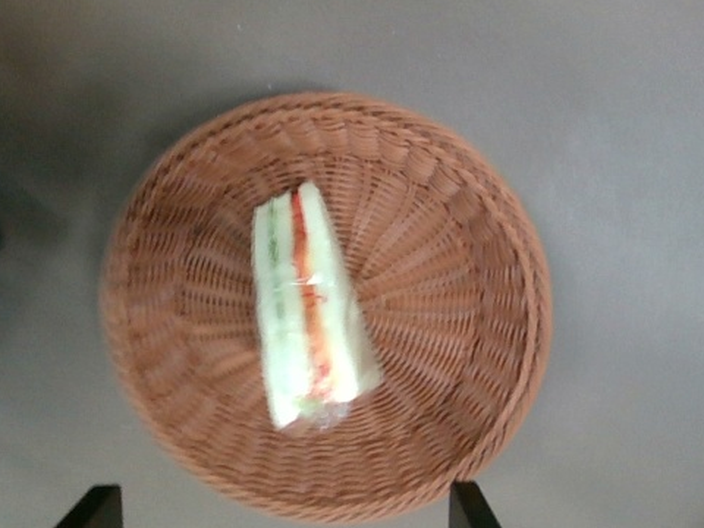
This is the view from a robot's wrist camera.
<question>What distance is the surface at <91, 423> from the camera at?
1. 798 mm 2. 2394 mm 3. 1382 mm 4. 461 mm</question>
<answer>4. 461 mm</answer>
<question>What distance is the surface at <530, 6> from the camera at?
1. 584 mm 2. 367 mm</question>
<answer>2. 367 mm</answer>
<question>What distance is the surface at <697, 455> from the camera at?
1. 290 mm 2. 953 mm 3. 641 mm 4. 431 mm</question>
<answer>4. 431 mm</answer>
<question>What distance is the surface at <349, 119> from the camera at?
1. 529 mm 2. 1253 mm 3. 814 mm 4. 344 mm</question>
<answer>4. 344 mm</answer>
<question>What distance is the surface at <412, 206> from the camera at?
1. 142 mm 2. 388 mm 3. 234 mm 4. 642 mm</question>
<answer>2. 388 mm</answer>
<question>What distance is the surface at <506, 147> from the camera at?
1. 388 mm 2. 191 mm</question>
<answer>1. 388 mm</answer>
